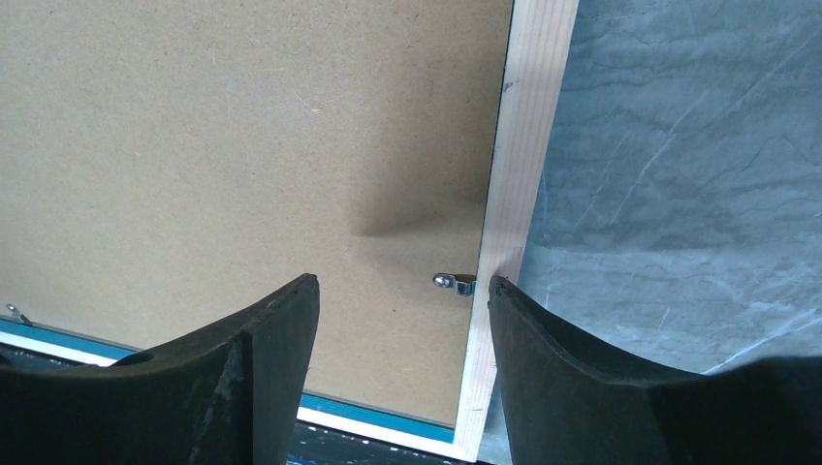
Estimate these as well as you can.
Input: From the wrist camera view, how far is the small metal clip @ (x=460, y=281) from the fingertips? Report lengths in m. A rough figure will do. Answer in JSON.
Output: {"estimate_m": 0.03}
